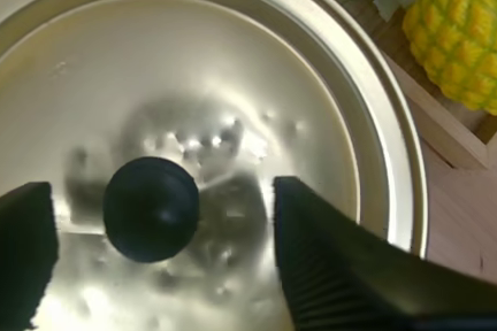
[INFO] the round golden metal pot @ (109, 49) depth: 14 centimetres
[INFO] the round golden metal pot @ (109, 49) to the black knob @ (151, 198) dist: 5 centimetres
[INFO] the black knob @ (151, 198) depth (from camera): 12 centimetres
